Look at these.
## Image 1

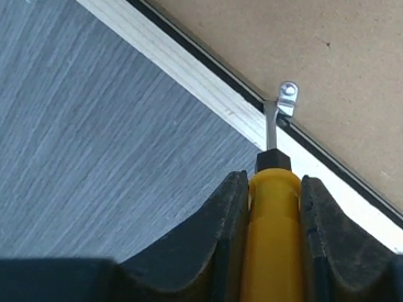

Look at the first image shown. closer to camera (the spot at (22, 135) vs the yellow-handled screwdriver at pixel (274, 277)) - The yellow-handled screwdriver at pixel (274, 277).
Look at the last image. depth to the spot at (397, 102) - 19.0 cm.
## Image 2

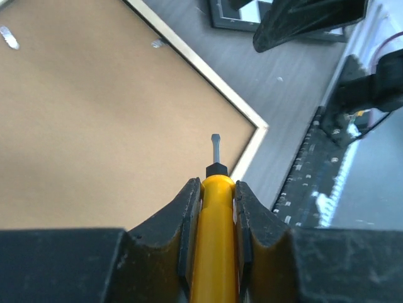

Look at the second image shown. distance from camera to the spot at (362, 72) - 56.3 cm.
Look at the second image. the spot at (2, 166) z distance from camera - 26.7 cm.
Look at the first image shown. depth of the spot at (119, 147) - 25.9 cm.
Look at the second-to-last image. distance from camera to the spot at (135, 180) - 26.9 cm.
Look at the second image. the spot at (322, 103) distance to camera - 50.6 cm.
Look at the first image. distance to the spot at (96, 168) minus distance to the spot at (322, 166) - 6.2 cm.
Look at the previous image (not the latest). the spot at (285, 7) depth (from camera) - 18.1 cm.
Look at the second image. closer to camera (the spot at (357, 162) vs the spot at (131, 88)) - The spot at (131, 88).
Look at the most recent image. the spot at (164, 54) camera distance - 35.3 cm.
